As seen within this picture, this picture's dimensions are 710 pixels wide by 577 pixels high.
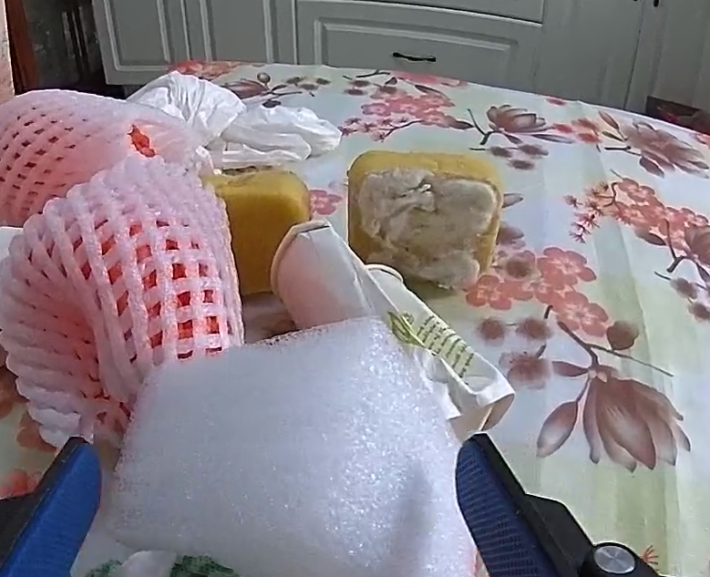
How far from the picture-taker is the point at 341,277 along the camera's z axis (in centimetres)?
18.1

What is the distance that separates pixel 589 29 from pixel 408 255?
149.4 centimetres

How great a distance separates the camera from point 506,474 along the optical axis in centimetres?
9.8

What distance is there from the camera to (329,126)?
1.128ft

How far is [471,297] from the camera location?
246mm

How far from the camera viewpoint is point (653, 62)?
1373 millimetres

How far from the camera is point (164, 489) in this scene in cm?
10.4

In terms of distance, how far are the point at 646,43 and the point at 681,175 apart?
131.6 cm

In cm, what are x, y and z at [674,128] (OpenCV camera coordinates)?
(28.2, -13.7, 42.0)

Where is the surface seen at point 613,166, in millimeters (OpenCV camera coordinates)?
(180, -83, 352)

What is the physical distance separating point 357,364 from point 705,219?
0.31 meters

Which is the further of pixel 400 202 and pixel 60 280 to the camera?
pixel 400 202

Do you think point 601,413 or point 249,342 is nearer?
point 601,413

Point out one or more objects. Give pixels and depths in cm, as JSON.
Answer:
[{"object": "floral table", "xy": [686, 267], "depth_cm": 27.2}, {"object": "white plastic bag", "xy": [240, 117], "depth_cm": 30.5}]

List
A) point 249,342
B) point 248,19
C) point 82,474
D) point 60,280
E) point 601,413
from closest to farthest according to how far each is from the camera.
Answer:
1. point 82,474
2. point 60,280
3. point 601,413
4. point 249,342
5. point 248,19

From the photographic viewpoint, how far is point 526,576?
0.08 meters

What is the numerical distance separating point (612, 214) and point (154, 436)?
0.933ft

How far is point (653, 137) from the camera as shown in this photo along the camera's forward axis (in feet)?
1.31
